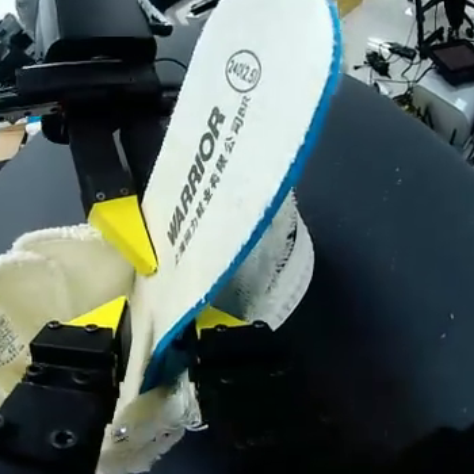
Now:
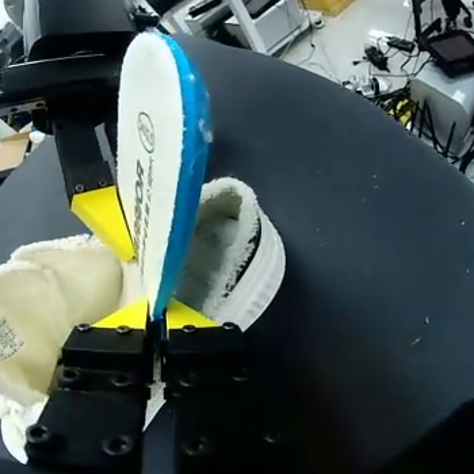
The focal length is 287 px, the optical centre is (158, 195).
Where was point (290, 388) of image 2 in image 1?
[316, 388]
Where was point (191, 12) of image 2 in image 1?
[193, 10]
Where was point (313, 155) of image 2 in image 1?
[334, 150]
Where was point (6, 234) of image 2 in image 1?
[1, 226]
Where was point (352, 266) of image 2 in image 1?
[377, 262]
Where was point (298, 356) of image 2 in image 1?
[324, 356]
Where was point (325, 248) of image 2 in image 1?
[350, 244]
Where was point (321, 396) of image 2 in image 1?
[348, 395]
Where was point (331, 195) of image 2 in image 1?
[353, 191]
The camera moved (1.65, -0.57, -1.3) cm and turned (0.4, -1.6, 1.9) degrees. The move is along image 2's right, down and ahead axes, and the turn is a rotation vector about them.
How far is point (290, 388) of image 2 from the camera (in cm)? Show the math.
Match in image 1: (316, 388)
Lens distortion: too large to triangulate
Depth ~ 11.4 cm
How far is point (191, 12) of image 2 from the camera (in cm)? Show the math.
Match in image 1: (193, 10)
Lens distortion: too large to triangulate
Depth ~ 177.8 cm
